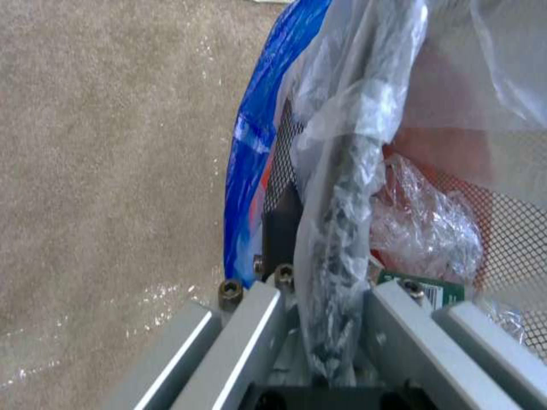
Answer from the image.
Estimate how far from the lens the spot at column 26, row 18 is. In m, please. 0.358 meters
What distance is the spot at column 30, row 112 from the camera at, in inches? 13.8 inches
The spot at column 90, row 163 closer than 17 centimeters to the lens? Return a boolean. false
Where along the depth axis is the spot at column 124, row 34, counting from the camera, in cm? 40.4 centimeters
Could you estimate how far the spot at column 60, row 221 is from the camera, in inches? 13.9 inches
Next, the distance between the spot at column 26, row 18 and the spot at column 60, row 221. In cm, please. 20.3 centimeters
